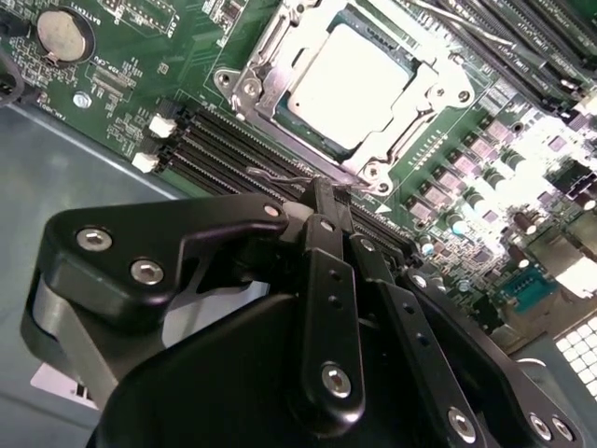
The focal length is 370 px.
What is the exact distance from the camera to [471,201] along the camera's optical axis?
190mm

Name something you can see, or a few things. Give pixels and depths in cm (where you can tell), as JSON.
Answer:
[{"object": "thin wire locking lever", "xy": [281, 179]}, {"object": "cpu cover", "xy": [410, 106], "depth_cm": 16.4}]

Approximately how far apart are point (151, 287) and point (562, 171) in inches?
7.93

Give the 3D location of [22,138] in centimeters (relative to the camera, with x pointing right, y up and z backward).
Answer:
(-13.4, 4.1, -17.8)

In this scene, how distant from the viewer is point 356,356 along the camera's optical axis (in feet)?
0.234

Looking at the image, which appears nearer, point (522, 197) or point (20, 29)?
point (20, 29)

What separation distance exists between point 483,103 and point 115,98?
17.3cm

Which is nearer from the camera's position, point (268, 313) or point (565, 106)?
point (268, 313)

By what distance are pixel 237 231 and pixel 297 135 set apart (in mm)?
92

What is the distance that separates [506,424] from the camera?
0.080m

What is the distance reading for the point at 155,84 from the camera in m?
0.170

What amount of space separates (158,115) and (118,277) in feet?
0.373

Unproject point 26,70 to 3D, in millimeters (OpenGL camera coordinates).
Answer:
(-125, 70, -169)

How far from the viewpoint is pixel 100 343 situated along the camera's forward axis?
66 millimetres

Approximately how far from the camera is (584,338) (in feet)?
0.596

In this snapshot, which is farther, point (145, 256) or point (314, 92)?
point (314, 92)

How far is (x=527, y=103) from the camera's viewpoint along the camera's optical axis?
168mm

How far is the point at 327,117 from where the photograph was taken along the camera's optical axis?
0.547 feet
